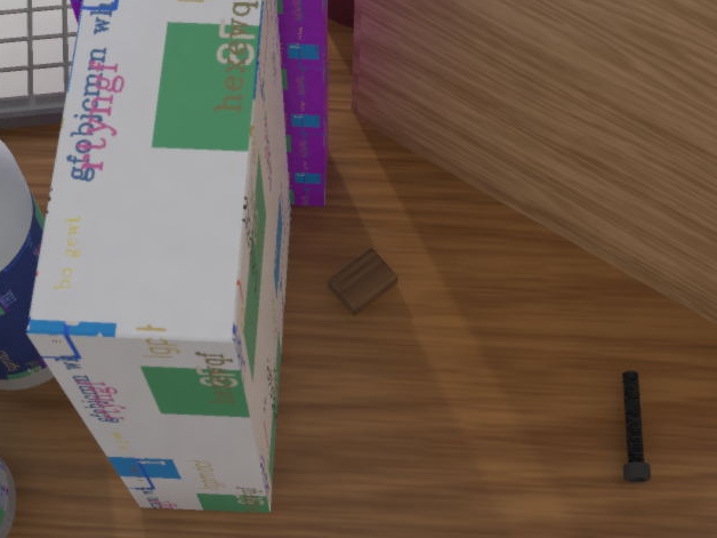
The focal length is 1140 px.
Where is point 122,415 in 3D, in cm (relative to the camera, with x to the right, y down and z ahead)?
(-8.3, 5.1, 39.7)

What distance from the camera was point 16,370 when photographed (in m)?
0.527

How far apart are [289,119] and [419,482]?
180 mm

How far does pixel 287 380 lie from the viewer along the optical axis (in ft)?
1.818

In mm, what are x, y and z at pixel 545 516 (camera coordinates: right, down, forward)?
(87, 115, 529)

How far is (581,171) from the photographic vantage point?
53.4 centimetres

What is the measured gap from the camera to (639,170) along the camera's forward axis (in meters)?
0.507

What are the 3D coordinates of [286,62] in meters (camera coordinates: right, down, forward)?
(-0.031, -0.087, 0.479)

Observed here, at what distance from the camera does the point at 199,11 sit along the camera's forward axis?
37.7 centimetres

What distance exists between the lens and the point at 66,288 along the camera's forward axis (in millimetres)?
334

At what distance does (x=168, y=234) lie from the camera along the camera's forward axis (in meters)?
0.342

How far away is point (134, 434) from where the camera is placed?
418mm

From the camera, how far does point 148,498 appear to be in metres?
0.509

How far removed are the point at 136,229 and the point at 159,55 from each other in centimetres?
6.3
